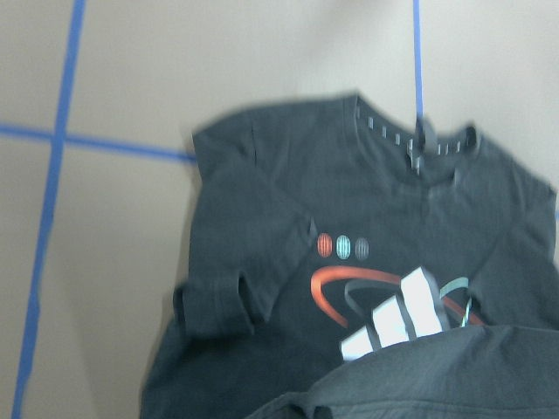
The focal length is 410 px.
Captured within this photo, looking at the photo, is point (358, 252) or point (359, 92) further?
point (359, 92)

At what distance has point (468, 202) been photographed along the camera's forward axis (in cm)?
50.7

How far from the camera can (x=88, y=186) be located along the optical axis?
0.37 metres

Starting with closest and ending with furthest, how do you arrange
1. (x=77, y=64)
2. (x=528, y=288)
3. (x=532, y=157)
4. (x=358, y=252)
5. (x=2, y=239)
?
(x=2, y=239) < (x=77, y=64) < (x=358, y=252) < (x=528, y=288) < (x=532, y=157)

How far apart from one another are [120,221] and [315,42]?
302 millimetres

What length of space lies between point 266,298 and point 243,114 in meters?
0.19

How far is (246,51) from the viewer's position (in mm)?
447

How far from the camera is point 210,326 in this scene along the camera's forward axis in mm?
378

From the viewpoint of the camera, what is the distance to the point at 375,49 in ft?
1.68

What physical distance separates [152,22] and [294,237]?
0.869ft

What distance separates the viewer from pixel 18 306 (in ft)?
1.09

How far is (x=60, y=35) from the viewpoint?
38.0cm

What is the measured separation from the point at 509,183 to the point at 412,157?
0.519 feet

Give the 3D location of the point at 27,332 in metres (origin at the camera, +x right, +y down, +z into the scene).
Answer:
(-0.208, 0.099, 0.333)

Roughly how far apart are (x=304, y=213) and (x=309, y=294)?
0.09 metres

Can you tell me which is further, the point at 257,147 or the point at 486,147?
the point at 486,147

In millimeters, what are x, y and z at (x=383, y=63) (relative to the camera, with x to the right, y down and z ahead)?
(131, -188, 513)

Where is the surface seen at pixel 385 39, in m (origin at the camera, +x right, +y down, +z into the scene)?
(0.135, -0.221, 0.520)

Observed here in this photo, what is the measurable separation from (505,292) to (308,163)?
30.3 cm

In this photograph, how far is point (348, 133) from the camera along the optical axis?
0.47 meters

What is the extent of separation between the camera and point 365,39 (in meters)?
0.51

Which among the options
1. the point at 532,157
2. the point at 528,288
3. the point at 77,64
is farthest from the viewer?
the point at 532,157

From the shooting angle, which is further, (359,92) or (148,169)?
(359,92)
